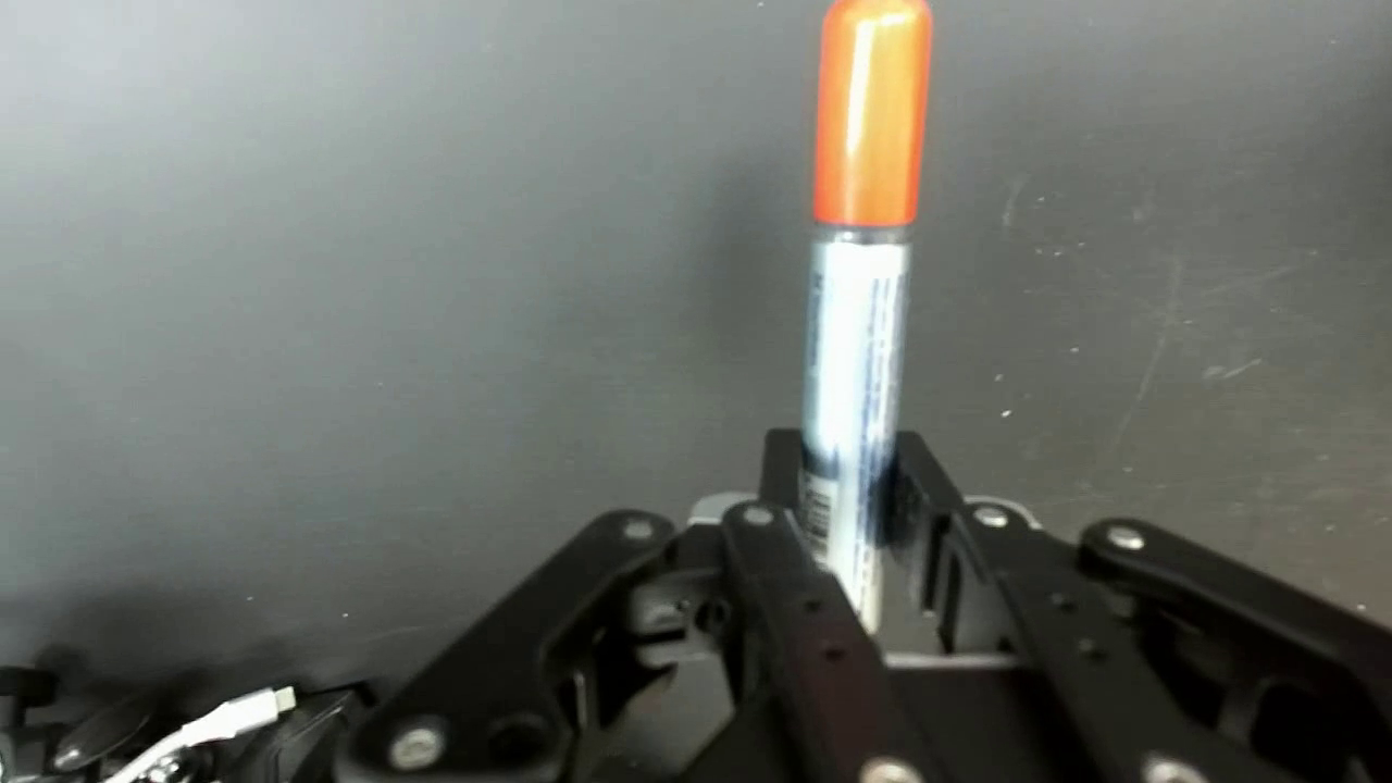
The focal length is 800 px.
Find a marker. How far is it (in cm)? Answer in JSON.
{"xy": [843, 313], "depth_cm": 15.3}
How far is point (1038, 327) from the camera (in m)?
0.246
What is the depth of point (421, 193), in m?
0.227
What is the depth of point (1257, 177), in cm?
23.0
